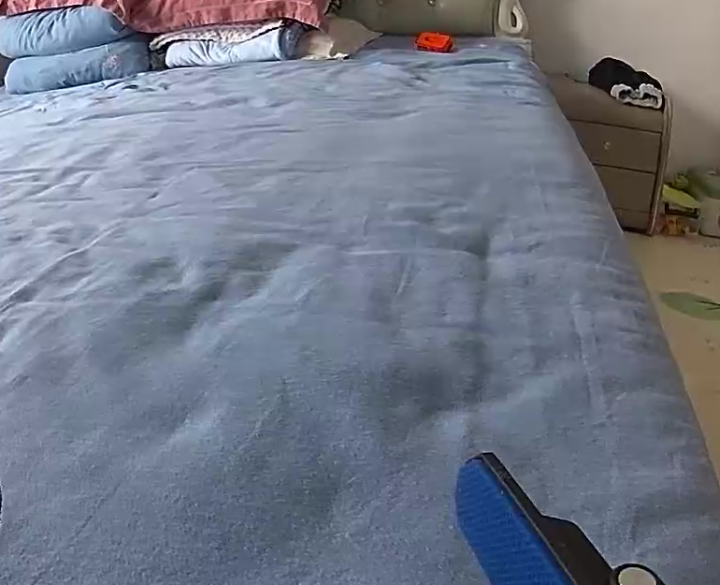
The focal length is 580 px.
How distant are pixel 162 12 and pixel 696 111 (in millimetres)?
1906

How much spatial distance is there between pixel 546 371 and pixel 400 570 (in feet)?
0.496

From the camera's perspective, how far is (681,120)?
73.21 inches

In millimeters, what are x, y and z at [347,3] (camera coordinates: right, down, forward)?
(0, -994, 1820)

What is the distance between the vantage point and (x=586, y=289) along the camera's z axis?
0.380m

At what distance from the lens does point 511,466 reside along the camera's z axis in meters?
0.236

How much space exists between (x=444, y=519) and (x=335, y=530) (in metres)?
0.042

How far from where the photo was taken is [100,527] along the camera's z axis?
189 mm

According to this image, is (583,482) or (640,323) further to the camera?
(640,323)

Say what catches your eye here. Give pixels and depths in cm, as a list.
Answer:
- bed [227, 281]: 37.6 cm
- nightstand [616, 139]: 162.1 cm

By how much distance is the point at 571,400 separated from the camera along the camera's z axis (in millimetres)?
276

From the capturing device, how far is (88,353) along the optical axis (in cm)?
29.4

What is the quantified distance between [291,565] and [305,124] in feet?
2.182

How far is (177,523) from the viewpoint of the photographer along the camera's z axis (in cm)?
19.6

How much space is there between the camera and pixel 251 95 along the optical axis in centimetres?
102.9

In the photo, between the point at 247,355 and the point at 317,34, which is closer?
the point at 247,355

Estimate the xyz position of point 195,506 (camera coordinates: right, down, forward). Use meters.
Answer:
(-0.060, 0.083, 0.204)

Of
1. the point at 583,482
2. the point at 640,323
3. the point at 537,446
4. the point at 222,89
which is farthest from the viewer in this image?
the point at 222,89
